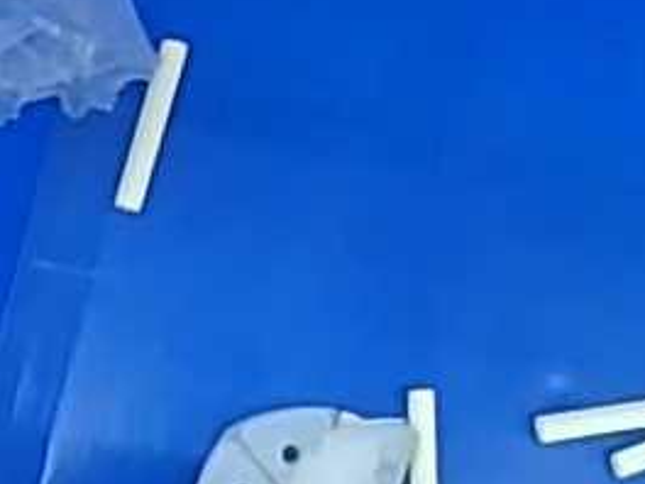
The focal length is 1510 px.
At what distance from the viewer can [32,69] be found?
216 mm

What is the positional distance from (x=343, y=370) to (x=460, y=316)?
0.080ft

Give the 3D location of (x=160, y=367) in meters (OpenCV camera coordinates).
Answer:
(-0.031, 0.024, 0.286)

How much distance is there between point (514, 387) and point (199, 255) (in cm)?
6.5

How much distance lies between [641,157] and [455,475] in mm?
72

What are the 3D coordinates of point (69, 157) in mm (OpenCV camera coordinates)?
(-48, -16, 284)

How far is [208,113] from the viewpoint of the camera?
0.949 feet

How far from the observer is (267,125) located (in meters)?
0.291

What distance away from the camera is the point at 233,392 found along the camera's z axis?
286 mm

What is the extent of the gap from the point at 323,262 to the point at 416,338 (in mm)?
23

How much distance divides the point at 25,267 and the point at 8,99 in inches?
2.82

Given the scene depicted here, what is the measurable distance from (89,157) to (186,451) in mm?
58

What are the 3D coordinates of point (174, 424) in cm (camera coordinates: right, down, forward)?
(-2.8, 3.4, 28.4)

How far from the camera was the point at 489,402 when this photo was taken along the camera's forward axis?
28.7 centimetres

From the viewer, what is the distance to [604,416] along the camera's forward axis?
288mm

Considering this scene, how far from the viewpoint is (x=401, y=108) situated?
292 millimetres

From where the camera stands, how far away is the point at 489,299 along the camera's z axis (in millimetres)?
289

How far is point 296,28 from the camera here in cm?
29.2
